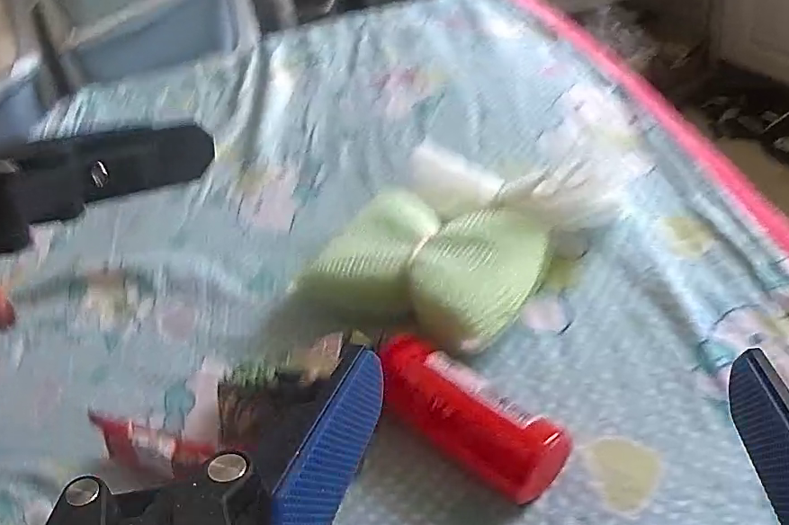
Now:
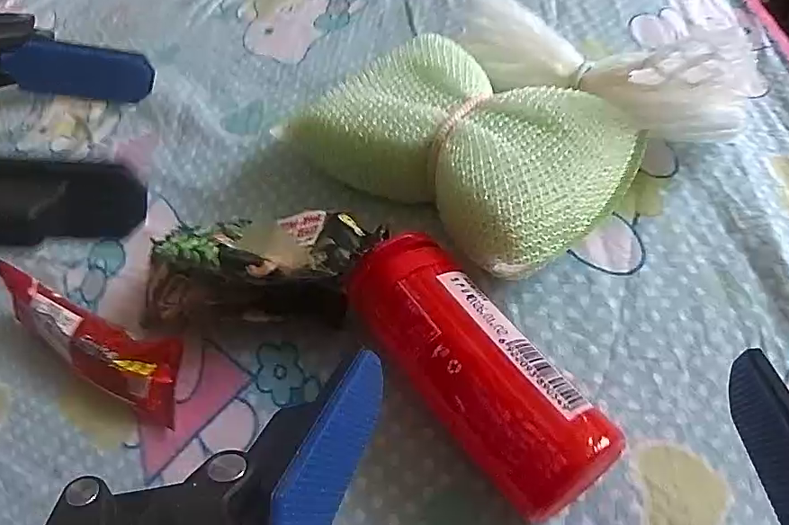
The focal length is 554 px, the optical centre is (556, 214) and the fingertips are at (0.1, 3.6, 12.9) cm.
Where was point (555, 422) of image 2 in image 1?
[517, 433]
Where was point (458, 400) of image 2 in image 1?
[454, 437]
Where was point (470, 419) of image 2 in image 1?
[465, 444]
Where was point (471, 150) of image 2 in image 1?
[432, 271]
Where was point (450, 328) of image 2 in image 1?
[438, 390]
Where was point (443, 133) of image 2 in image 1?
[410, 263]
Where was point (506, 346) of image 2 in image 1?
[477, 393]
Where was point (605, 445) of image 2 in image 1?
[554, 439]
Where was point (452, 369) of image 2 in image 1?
[445, 416]
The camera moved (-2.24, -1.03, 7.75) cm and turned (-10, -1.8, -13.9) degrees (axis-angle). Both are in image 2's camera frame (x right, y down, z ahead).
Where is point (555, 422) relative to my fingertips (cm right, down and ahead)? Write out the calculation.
Match in image 1: (517, 433)
Lens distortion: small
Corrected for the turn = (517, 433) rotated by (10, 1.8, 13.9) degrees = (498, 315)
Disparity in y = 315 − 422 = -107 px
Pixels from centre = 315 − 214 = 101 px
Depth = (focal length × move down − pixels from centre × move ahead) / disparity = (554 × (-1.03) − 101 × 7.75) / (-107) = (-570.62 − 782.75) / (-107) = -1353.37 / (-107) = 12.6 cm
Right of the camera ≈ 0.0 cm
Down from the camera ≈ 5.0 cm
From the fingertips = (right, down, depth) − fingertips = (0.0, 5.0, 12.6) − (0.1, 3.6, 12.9) = (-0.1, 1.4, -0.3) cm
Between the fingers? maybe
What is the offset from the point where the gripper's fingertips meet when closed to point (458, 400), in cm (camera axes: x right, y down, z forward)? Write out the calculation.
Match in image 1: (454, 437)
Lens distortion: noticeable, but triangulation still works here
Corrected for the turn = (454, 437) rotated by (10, 1.8, 13.9) degrees = (440, 304)
Disparity in y = 304 − 400 = -96 px
Pixels from centre = 304 − 214 = 90 px
Depth = (focal length × move down − pixels from centre × move ahead) / disparity = (554 × (-1.03) − 90 × 7.75) / (-96) = (-570.62 − 697.5) / (-96) = -1268.12 / (-96) = 13.2 cm
Right of the camera ≈ -2.5 cm
Down from the camera ≈ 4.7 cm
From the fingertips = (right, down, depth) − fingertips = (-2.5, 4.7, 13.2) − (0.1, 3.6, 12.9) = (-2.6, 1.1, 0.3) cm
Between the fingers? maybe
